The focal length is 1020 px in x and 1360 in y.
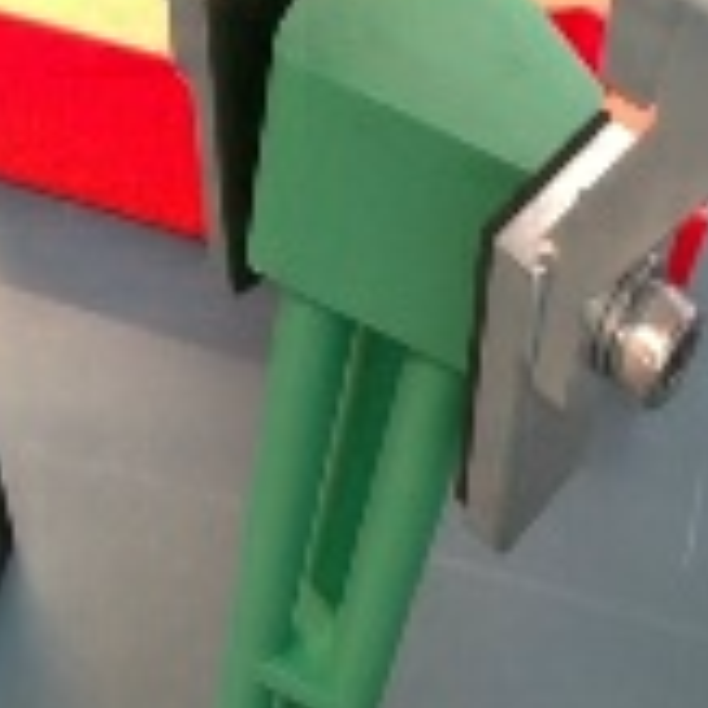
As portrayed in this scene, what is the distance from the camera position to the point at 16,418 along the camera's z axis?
28.8 centimetres

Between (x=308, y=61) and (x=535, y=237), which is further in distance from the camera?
(x=308, y=61)

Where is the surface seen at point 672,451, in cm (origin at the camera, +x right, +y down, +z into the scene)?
(9.5, 2.2, 30.3)

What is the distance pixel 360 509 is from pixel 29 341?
151 mm

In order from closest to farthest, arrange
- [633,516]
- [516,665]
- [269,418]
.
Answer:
1. [269,418]
2. [516,665]
3. [633,516]

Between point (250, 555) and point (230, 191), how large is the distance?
0.052m

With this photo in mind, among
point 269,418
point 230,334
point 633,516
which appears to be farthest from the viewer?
point 230,334

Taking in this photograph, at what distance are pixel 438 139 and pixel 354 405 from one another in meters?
0.052

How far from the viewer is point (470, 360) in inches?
5.41

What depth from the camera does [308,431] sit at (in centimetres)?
17.2

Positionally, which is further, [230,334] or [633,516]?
[230,334]

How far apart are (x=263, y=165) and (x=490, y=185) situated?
0.033 metres

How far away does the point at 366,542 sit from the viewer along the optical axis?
0.175 metres

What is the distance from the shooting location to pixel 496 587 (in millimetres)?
272

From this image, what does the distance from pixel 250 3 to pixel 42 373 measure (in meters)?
0.169

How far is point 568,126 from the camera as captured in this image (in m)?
0.143

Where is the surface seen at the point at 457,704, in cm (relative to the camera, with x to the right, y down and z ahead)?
(2.7, 6.7, 25.2)

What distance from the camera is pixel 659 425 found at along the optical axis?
1.009 ft

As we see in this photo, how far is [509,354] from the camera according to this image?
0.419 feet

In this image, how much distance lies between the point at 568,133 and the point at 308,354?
0.048 m

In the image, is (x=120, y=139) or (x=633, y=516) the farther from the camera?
(x=120, y=139)

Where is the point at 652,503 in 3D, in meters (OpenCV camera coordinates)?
(0.086, 0.033, 0.292)

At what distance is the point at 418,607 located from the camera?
0.266m
